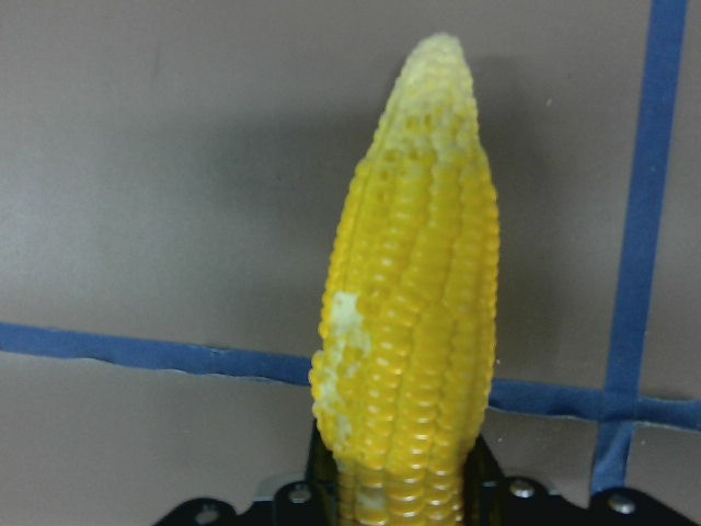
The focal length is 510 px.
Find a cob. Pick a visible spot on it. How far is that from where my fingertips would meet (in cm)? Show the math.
Where the fingertips would meet: pixel (392, 447), depth ≈ 16.0 cm
Cob: pixel (411, 318), depth ≈ 12.0 cm
Ahead = object depth - fingertip depth = 12.0 - 16.0 = -4.0 cm
Right of the fingertips ≈ 0.1 cm
Down from the fingertips ≈ -4.5 cm
Total distance = √(ahead² + right² + down²) = √((-4.0)² + 0.1² + (-4.5)²) = 6.0 cm
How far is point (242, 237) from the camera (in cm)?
16.5
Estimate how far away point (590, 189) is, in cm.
15.2
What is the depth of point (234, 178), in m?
0.164
